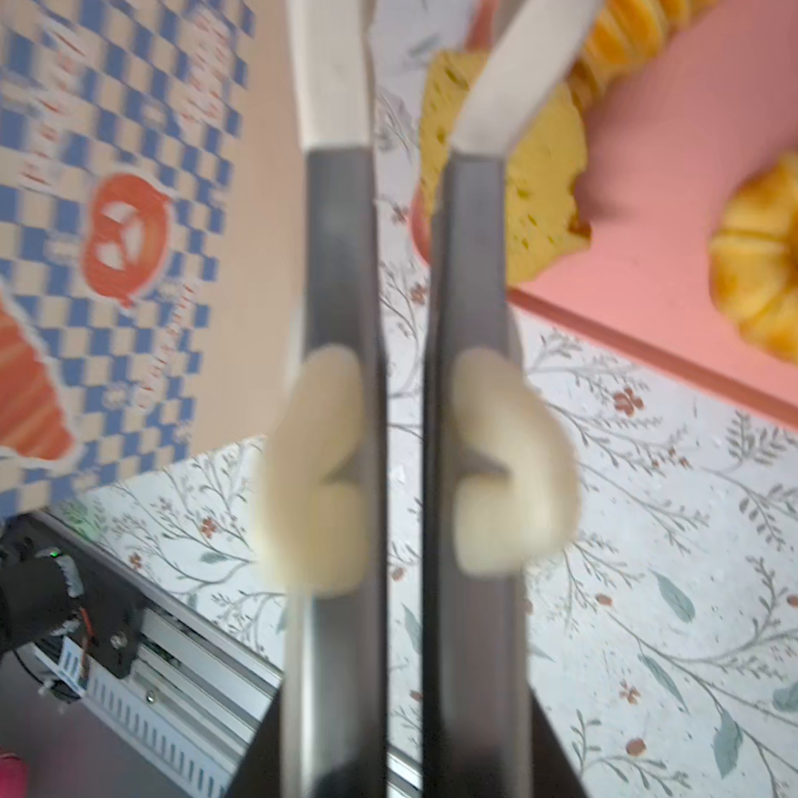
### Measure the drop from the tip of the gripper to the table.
23.5 centimeters

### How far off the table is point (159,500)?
0.0 centimeters

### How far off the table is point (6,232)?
20.2 centimeters

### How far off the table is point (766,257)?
4.6 centimeters

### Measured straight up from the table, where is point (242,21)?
11.2 centimeters

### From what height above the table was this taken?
31.9 centimeters

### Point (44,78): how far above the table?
19.5 centimeters

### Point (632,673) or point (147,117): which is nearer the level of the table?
point (632,673)

